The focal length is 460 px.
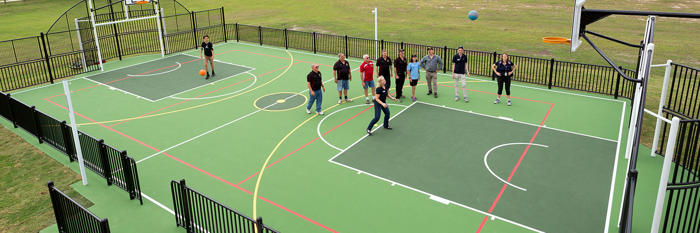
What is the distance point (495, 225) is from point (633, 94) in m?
7.38

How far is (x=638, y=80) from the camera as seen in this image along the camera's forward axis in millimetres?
8256

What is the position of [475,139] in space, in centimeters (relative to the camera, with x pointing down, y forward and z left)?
(64, 1317, -359)

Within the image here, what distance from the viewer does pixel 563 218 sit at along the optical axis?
9216 mm

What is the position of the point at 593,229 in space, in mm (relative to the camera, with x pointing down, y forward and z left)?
(2177, 8844, -4700)

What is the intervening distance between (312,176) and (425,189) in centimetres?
274

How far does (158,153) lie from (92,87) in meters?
8.53

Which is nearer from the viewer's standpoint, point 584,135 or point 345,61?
point 584,135

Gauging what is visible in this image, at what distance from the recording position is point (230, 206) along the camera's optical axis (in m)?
10.1

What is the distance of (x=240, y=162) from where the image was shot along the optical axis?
12168 millimetres

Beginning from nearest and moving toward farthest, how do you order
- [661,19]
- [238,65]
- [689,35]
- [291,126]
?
1. [291,126]
2. [238,65]
3. [689,35]
4. [661,19]

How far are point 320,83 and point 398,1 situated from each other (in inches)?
1454

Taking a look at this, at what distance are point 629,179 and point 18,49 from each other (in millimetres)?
31995

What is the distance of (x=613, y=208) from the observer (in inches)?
375

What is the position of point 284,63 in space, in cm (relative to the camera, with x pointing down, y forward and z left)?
(-257, 2256, 317)

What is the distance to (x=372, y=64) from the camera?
1567 centimetres

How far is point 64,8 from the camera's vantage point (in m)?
49.6

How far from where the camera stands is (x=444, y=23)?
1416 inches

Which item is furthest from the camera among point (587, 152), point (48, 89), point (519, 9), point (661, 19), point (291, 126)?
point (519, 9)

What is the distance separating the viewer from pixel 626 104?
52.2ft

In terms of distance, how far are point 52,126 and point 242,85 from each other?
7.40m

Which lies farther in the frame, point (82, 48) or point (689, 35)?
point (689, 35)

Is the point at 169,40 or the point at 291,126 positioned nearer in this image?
the point at 291,126
